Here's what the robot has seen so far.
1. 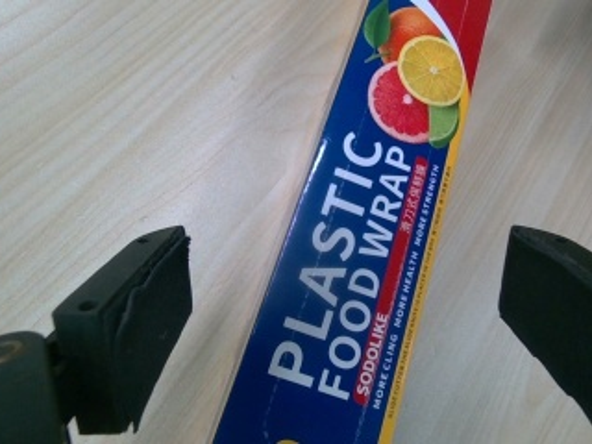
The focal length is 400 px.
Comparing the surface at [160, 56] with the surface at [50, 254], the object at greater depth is the surface at [160, 56].
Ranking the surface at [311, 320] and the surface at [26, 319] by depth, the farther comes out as the surface at [26, 319].
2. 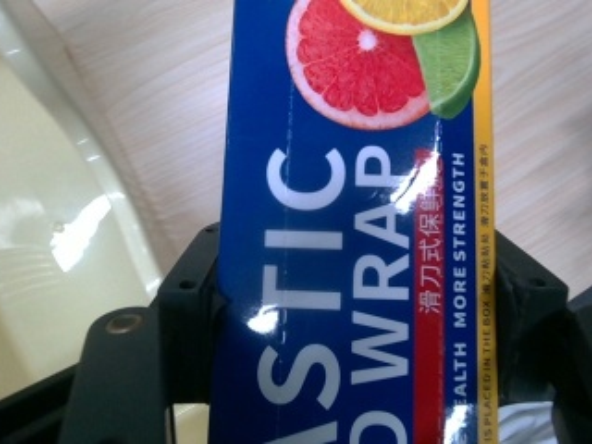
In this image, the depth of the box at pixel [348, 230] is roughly 3.0 in.
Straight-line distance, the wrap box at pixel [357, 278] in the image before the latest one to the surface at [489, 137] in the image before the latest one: 5.3 in.
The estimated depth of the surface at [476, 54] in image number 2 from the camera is 3.2 in.
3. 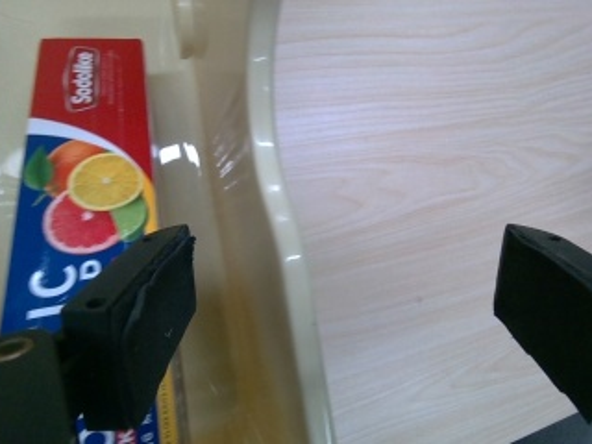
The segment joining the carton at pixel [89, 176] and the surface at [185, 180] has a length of 4.3 in.
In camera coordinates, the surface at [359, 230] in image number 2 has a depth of 3.0 in.
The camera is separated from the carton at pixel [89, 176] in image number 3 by 6.7 in.
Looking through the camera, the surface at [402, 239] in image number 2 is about 3.0 in away.
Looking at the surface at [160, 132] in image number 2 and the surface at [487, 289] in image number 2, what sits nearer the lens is the surface at [487, 289] in image number 2.
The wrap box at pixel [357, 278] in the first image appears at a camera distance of 5.2 in.
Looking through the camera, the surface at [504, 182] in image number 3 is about 14.0 in away.
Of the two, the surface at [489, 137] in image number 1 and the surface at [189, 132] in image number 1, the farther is the surface at [489, 137] in image number 1.
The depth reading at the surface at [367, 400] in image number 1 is 4.9 in.
